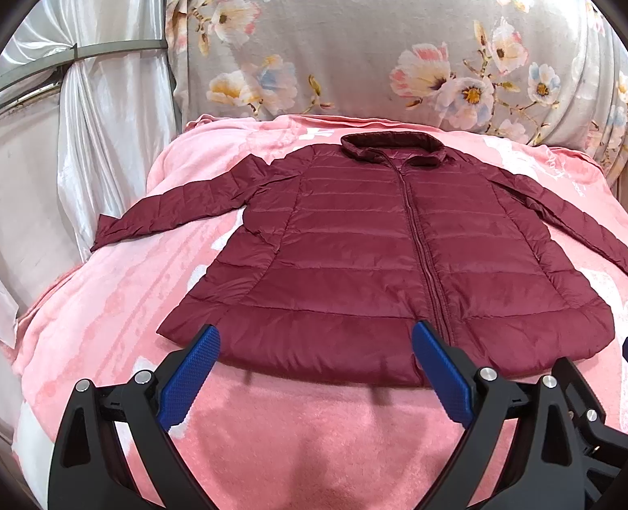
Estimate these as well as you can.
- What's the depth to pixel x=387, y=329? I need it in cm.
- 18.9 centimetres
- distance from camera to pixel x=128, y=209? I need it in cm.
- 49.4 centimetres
- From this vantage point, how far off is pixel x=245, y=395? I need it in cm.
- 17.8 centimetres
- How far off is pixel x=207, y=128 from pixel x=245, y=395? I need it in cm.
- 70.4 centimetres
- How long would a straight line from pixel x=234, y=313 to pixel x=456, y=320 be? I need it in cm.
- 19.8 centimetres
- How far apart are pixel x=387, y=329 and pixel x=463, y=396 in real space, point to point? I need it in cm.
- 13.0 centimetres
